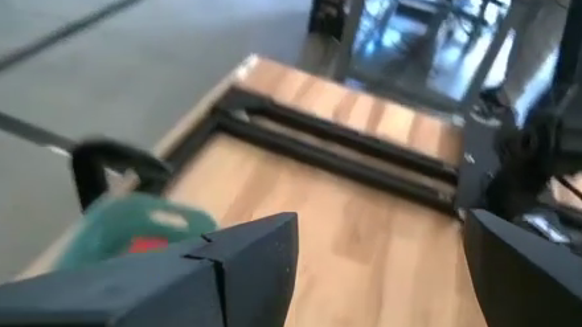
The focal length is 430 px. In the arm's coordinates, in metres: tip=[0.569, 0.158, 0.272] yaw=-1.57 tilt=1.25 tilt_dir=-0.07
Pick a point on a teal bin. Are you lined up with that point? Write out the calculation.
Teal bin: at (132, 217)
Going straight down, the gripper lands: below the image
Offset right in the image ~ -0.146 m
Offset up in the image ~ 0.176 m
Image right, in the arm's axes = (cos(yaw), sin(yaw)) = (cos(-1.57), sin(-1.57)) = (0.001, -1.000)
Image up, in the arm's axes = (-sin(yaw), cos(yaw)) = (1.000, 0.001)
Move = offset right * image right + offset up * image up = -0.146 * (0.001, -1.000) + 0.176 * (1.000, 0.001) = (0.176, 0.146) m
Goal = tip + move = (0.569, 0.158) + (0.176, 0.146) = (0.745, 0.304) m
Distance to move = sqrt(0.176**2 + 0.146**2) = 0.229 m
Lined up (within 0.02 m)? 0.229 >= 0.02, so no
